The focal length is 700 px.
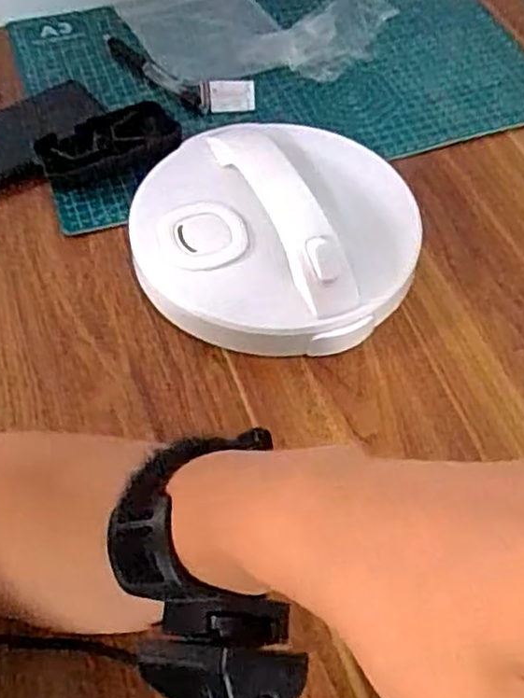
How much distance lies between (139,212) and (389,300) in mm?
181

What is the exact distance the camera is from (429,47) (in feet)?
2.084

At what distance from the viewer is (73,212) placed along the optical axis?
0.532 m

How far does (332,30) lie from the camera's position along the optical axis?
0.633m

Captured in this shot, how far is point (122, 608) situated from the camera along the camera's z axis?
0.277 meters

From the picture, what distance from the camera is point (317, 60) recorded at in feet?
2.027

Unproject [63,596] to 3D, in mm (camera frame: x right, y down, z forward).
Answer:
(-80, 100, 281)

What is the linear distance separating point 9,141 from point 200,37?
0.215m

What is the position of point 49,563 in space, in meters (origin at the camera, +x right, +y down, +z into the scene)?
(-0.085, 0.086, 0.280)

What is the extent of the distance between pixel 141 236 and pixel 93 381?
0.333 ft

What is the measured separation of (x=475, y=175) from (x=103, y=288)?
11.82 inches

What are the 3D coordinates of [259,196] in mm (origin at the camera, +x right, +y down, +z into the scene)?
(-2, -103, 485)

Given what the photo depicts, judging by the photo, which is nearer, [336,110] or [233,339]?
[233,339]

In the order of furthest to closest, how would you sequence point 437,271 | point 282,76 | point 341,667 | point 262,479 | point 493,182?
point 282,76
point 493,182
point 437,271
point 341,667
point 262,479

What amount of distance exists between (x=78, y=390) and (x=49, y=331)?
48mm

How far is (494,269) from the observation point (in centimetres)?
50.4

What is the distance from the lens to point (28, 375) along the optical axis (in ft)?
1.501

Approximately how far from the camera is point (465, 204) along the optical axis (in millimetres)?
538

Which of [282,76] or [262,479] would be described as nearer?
[262,479]

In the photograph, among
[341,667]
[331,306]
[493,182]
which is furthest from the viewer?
[493,182]

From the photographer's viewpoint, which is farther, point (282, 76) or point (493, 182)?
point (282, 76)

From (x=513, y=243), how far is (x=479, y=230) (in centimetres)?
2.6

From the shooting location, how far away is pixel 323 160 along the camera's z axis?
52.0 centimetres
